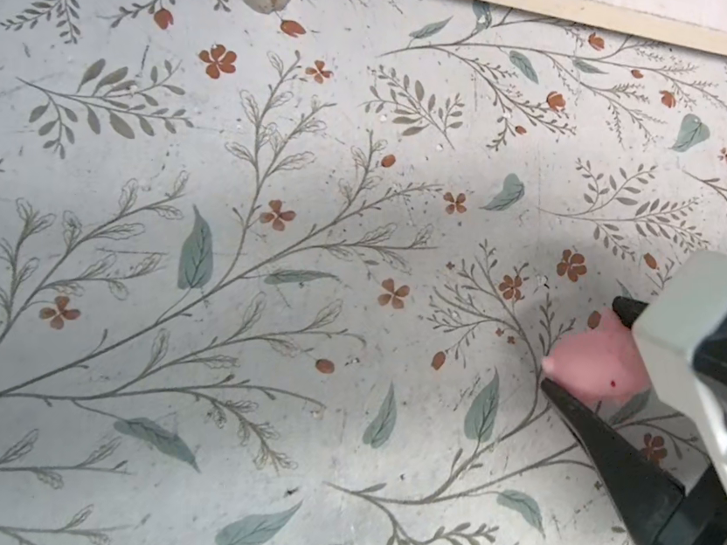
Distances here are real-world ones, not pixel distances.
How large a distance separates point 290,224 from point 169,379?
0.076 m

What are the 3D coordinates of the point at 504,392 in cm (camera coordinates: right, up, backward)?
(6.7, -5.3, -27.5)

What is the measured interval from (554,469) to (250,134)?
0.205m

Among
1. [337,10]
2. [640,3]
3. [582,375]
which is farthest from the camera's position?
[337,10]

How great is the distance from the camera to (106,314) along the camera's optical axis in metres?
0.279

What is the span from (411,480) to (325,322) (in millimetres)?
75

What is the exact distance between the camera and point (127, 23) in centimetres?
31.6

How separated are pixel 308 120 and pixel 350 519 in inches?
6.80

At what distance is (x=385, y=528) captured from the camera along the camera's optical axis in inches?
10.17

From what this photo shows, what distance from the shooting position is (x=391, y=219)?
29.5 centimetres

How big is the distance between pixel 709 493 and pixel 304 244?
0.197 m

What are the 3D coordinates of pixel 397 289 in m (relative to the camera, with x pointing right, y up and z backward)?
(0.018, -0.007, -0.286)

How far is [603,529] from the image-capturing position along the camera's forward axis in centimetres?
25.9

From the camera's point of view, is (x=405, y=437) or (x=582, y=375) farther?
(x=405, y=437)

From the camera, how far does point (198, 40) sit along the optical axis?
31.6 centimetres

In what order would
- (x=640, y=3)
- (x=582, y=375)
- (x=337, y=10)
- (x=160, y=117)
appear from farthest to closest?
(x=337, y=10) > (x=160, y=117) > (x=640, y=3) > (x=582, y=375)

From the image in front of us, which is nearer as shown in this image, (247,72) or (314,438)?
(314,438)

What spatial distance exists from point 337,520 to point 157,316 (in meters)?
0.108

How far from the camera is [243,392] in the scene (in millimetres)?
272

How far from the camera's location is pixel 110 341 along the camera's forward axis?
27.6 cm

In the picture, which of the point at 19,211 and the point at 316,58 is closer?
the point at 19,211

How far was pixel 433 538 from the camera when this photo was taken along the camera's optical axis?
0.845ft

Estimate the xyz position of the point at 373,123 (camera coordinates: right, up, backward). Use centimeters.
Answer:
(0.7, 7.1, -30.9)
